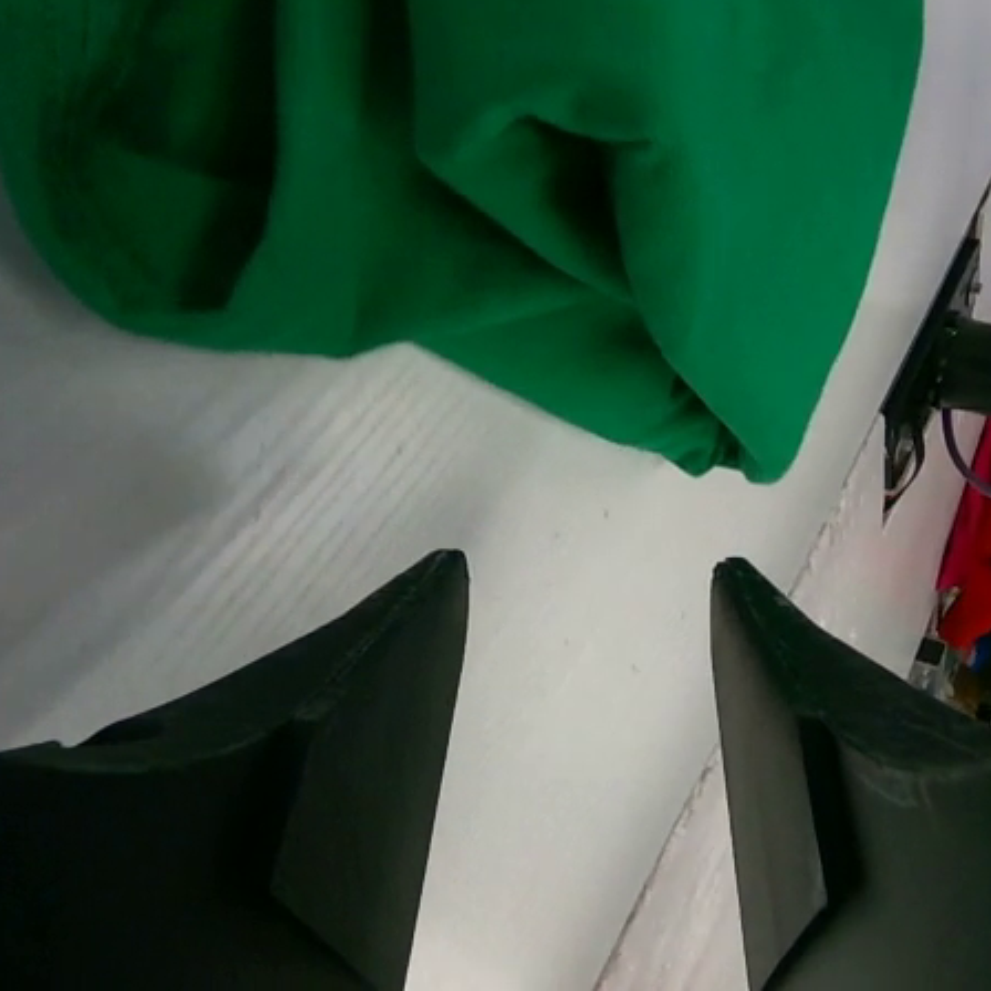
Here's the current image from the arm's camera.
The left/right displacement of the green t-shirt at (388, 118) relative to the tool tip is 31 mm to the left.
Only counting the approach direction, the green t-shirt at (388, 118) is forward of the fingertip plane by 47 mm.
